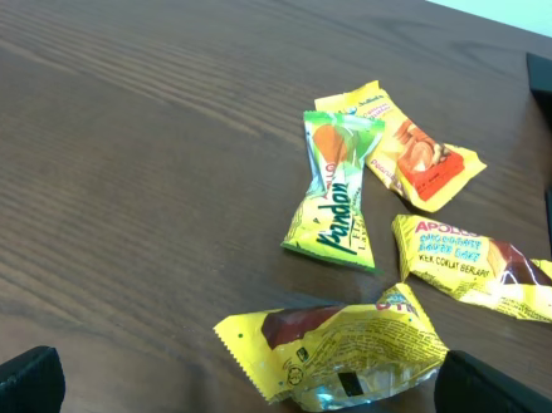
In real life, the yellow snack packet at 335,357 is about 8.9 cm long.
From the image, the width of the yellow snack packet at 335,357 is estimated at 4.6 cm.
